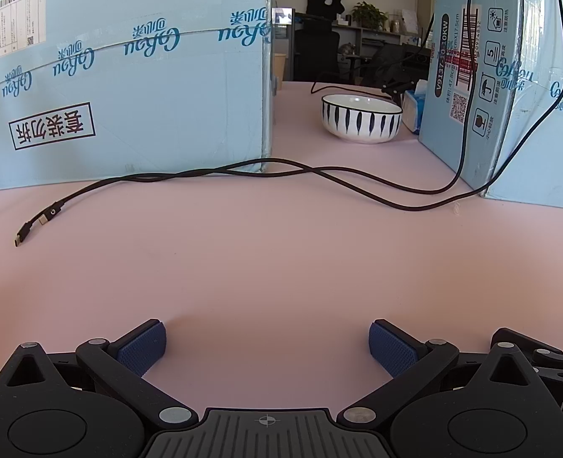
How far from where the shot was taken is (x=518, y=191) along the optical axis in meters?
0.287

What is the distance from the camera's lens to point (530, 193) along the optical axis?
0.948 ft

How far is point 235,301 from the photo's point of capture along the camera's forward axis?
170 millimetres

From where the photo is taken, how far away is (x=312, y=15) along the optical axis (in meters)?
2.836

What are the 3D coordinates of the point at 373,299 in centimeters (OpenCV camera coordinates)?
(5.4, 4.0, 17.4)

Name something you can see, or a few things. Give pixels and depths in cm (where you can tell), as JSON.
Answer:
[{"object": "striped bowl", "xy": [359, 118], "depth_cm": 36.3}, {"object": "USB plug", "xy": [53, 211], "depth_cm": 23.6}, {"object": "black cable", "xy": [215, 170]}, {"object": "pink table", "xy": [268, 260], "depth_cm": 20.0}]

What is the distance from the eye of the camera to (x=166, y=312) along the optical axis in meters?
0.161

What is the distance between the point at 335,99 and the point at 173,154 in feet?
0.849

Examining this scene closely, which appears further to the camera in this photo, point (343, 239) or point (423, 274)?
point (343, 239)

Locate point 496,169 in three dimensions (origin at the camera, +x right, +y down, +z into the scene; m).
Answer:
(0.226, -0.066, 0.272)

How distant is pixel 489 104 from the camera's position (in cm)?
25.8

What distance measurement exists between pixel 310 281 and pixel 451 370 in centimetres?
11.4

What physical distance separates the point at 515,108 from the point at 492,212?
110mm

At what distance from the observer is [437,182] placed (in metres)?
0.314

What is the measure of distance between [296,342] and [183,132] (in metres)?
0.216

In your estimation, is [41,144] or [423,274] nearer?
[423,274]

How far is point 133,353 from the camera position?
0.100 metres

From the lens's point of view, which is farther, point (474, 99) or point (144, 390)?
point (474, 99)
